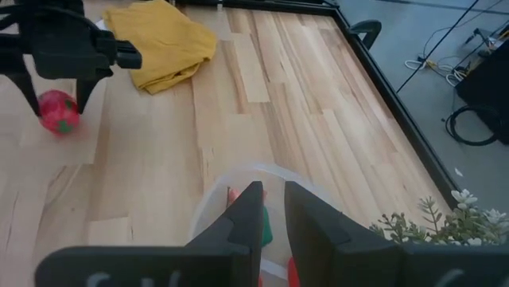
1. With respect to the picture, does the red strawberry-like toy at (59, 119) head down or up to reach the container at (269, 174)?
down
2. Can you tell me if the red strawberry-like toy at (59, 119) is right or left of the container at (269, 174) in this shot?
left
